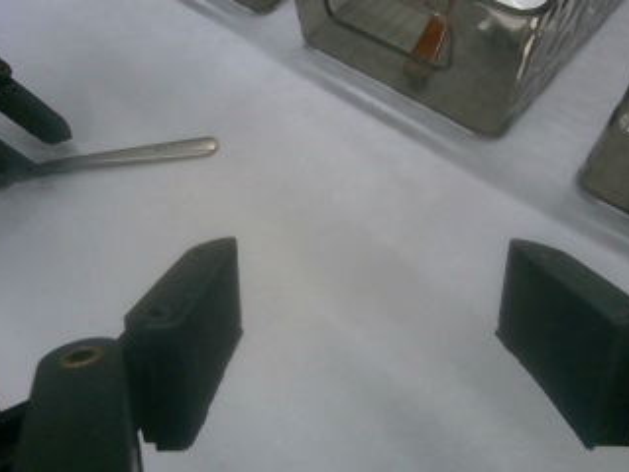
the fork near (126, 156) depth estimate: 0.27m
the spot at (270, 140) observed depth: 0.25m
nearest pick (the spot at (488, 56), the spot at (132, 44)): the spot at (488, 56)
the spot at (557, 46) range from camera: 0.20m
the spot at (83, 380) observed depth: 0.06m
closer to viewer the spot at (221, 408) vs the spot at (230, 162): the spot at (221, 408)
